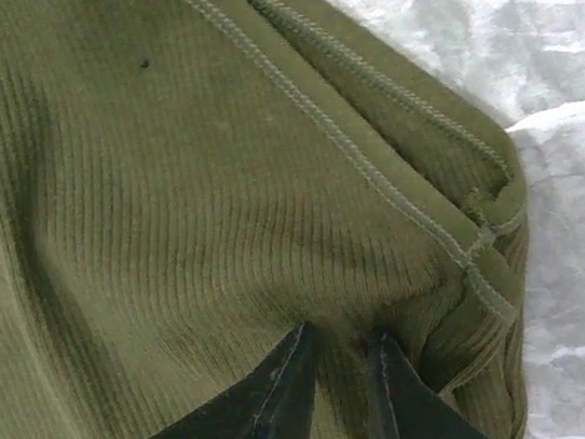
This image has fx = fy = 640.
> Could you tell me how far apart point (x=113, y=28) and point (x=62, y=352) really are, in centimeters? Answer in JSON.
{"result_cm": 7.6}
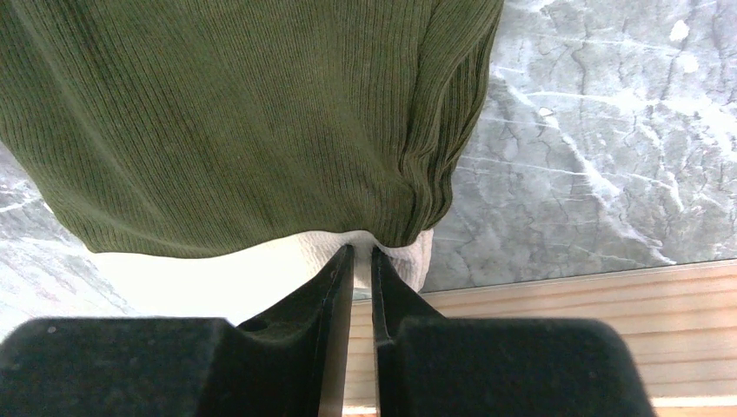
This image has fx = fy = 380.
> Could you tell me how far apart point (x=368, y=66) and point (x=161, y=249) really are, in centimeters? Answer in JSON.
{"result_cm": 10.9}
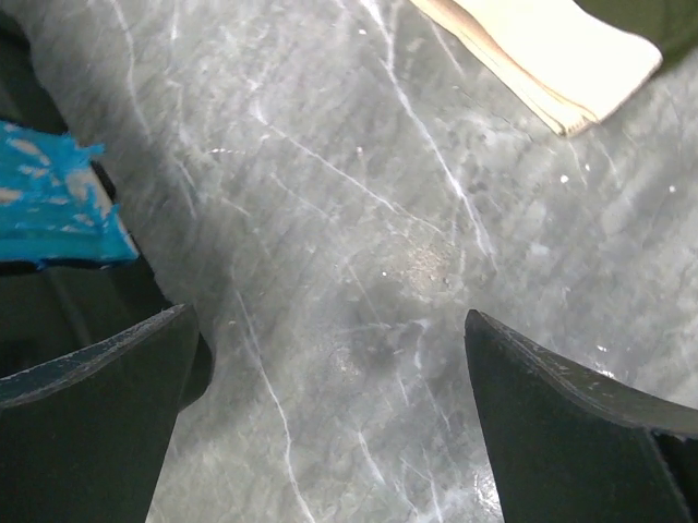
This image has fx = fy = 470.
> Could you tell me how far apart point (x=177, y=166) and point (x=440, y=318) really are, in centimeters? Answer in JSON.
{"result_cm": 17.1}
